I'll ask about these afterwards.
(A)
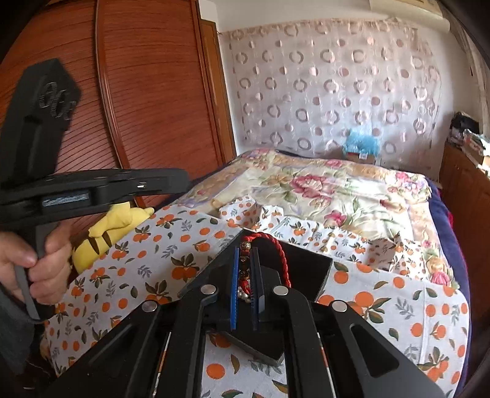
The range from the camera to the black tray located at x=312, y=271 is 20.4 centimetres.
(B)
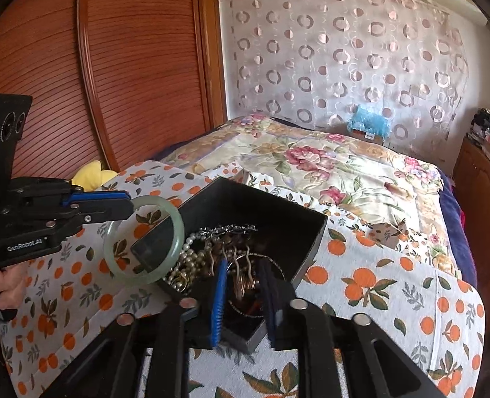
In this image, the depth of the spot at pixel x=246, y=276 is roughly 16.7 centimetres.
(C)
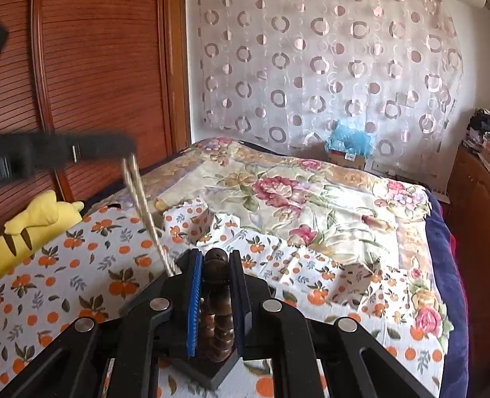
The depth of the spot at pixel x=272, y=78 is 182.9 centimetres.
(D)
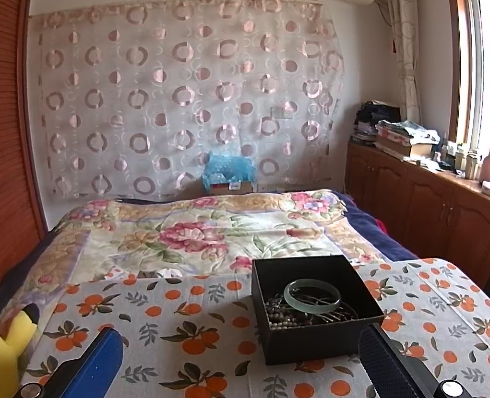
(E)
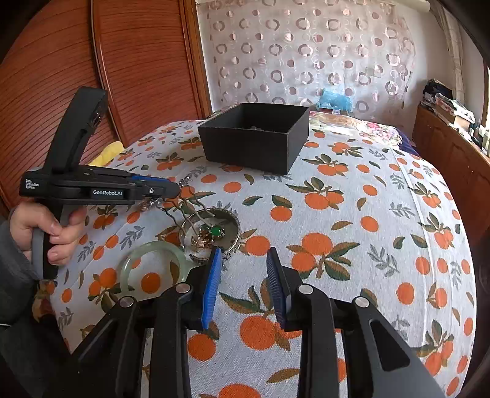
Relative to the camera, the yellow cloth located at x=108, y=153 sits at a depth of 56.0 centimetres.
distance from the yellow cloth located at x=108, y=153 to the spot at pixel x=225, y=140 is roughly 59.6 centimetres
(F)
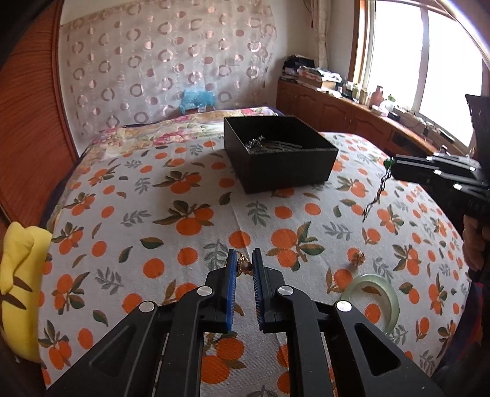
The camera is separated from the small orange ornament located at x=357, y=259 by 16.4 centimetres.
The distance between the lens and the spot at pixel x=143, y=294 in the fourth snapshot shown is 38.0 centimetres.
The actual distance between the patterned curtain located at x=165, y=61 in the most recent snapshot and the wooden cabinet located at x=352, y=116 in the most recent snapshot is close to 179.2 centimetres.
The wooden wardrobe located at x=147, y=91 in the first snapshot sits 74.9 centimetres from the camera.
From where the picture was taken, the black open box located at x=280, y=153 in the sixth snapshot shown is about 19.5 centimetres away.
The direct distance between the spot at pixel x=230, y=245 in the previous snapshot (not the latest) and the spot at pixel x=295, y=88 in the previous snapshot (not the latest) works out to 209.5 centimetres.
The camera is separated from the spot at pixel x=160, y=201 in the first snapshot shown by 100.1 centimetres.
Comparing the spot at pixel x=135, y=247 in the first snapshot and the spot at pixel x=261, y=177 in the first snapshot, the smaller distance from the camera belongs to the spot at pixel x=135, y=247 in the first snapshot.
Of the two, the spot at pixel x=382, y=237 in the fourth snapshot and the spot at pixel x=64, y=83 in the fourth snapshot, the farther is the spot at pixel x=64, y=83 in the fourth snapshot.
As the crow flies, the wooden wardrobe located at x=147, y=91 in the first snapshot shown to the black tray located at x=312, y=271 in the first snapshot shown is 104.2 centimetres.
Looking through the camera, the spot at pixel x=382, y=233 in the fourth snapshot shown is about 122.1 centimetres away.
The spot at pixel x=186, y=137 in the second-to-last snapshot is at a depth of 36.7 centimetres.
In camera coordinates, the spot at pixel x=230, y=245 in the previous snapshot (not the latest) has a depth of 15.4 centimetres.
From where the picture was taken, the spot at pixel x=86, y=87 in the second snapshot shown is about 56.3 centimetres away.
